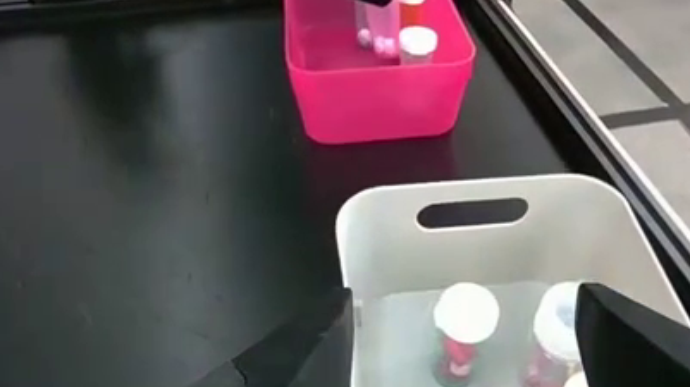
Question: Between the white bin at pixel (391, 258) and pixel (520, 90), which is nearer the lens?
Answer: The white bin at pixel (391, 258).

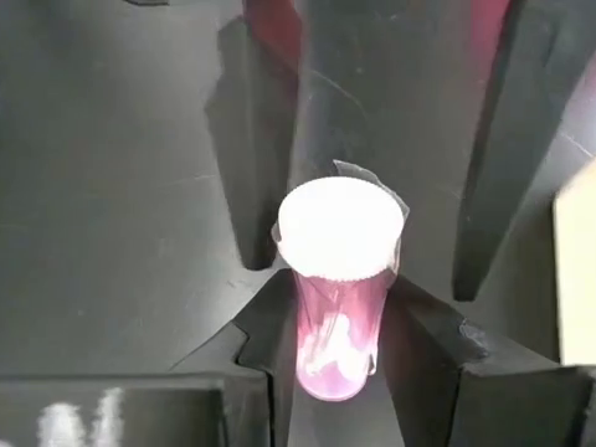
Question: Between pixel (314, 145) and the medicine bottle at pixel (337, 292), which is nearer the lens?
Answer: The medicine bottle at pixel (337, 292).

